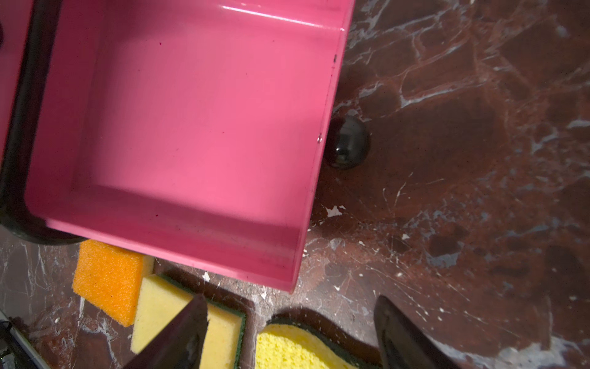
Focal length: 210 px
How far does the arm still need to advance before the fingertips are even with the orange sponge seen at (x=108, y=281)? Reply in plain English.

Around 10.1 cm to go.

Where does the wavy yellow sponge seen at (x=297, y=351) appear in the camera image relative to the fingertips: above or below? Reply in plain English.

The wavy yellow sponge seen at (x=297, y=351) appears below the fingertips in the camera image.

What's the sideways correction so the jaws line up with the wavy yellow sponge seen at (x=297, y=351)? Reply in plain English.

It comes to 0.6 cm to the right.

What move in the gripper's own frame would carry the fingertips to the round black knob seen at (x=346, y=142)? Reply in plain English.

The move is 3.2 cm to the right, 5.6 cm up and 5.2 cm forward.

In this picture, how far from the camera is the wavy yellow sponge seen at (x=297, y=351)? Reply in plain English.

It's about 14.5 cm away.

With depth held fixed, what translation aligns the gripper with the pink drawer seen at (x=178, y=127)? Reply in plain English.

Move 8.0 cm to the left and 5.6 cm up.

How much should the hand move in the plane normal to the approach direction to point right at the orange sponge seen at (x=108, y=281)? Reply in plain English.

The alignment correction needed for the orange sponge seen at (x=108, y=281) in the gripper frame is 20.5 cm to the left and 10.7 cm down.

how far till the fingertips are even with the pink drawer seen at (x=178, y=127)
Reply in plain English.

That'd be 8.8 cm.

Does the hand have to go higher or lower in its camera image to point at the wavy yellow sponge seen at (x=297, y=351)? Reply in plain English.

Down, in the image.

